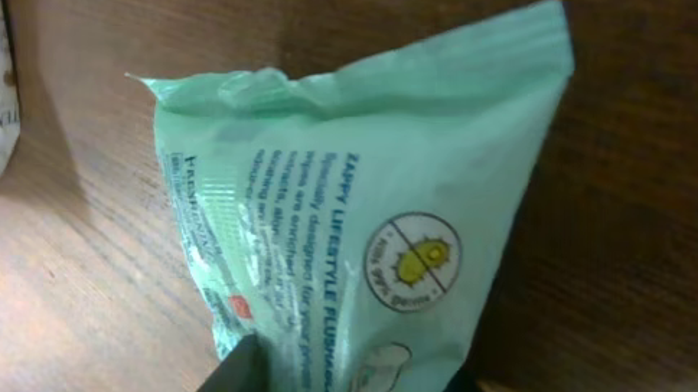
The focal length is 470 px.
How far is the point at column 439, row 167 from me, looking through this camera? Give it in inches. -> 2.6 inches
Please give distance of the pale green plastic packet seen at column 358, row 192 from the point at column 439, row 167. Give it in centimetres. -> 1.2 centimetres
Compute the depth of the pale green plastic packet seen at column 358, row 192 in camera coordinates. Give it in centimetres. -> 6.8 centimetres
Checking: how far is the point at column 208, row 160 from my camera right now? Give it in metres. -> 0.082 metres
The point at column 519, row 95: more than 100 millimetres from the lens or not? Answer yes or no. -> no
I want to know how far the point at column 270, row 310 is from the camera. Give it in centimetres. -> 7.6 centimetres
